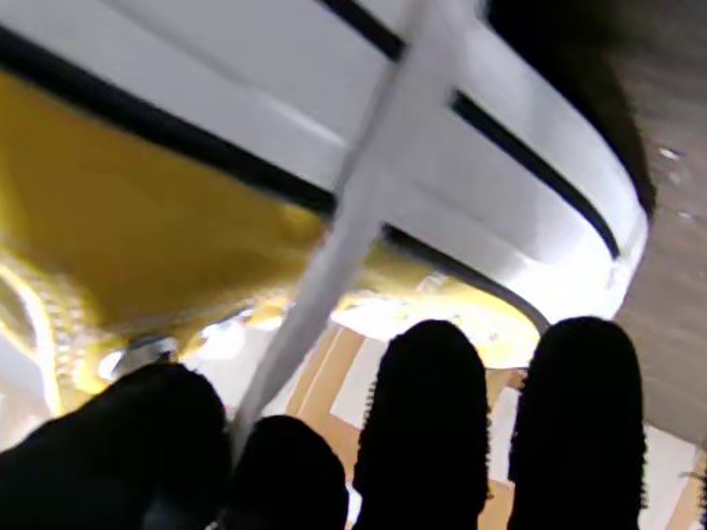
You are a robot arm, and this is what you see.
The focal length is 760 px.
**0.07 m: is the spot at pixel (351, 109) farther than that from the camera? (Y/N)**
Y

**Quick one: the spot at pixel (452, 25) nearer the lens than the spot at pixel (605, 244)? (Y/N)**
Y

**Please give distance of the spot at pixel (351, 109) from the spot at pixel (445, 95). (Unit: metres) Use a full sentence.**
The vector from the spot at pixel (351, 109) to the spot at pixel (445, 95) has a length of 0.015 m.

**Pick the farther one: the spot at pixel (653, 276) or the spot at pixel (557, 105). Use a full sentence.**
Between the spot at pixel (653, 276) and the spot at pixel (557, 105), the object deeper in the scene is the spot at pixel (653, 276).

